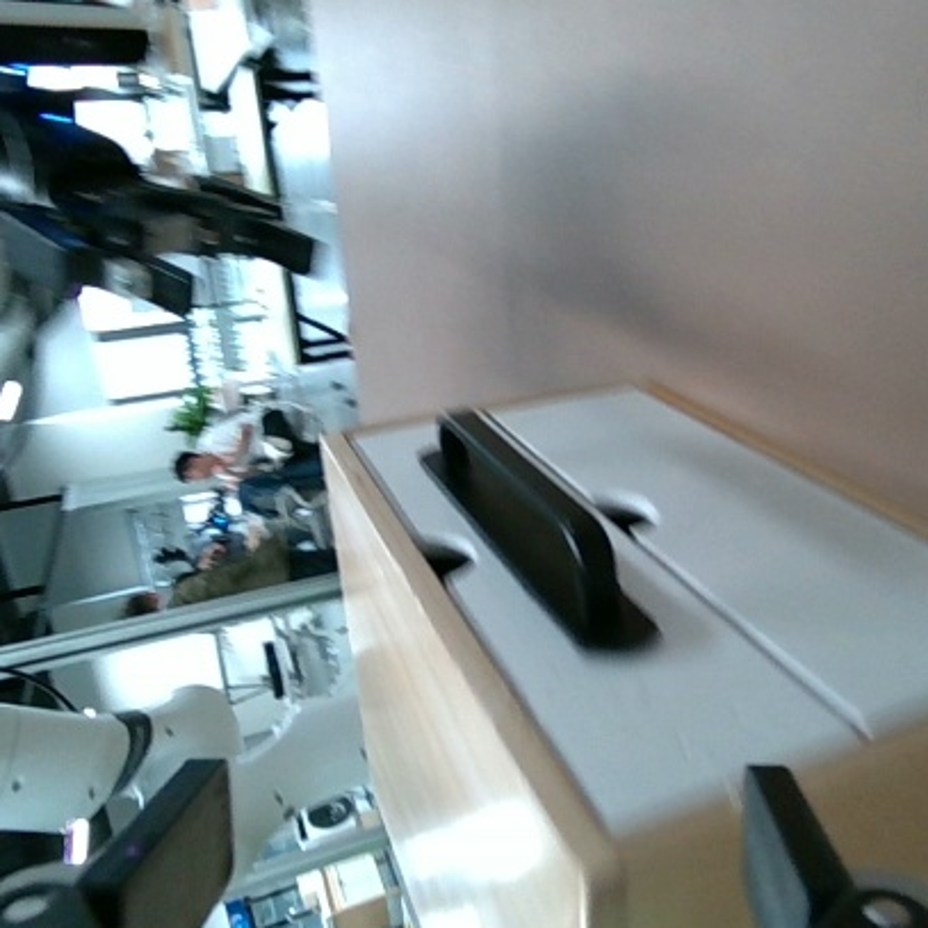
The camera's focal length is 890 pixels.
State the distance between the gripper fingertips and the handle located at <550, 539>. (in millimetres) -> From the end effector fingertips to the handle located at <550, 539> it is 145mm.
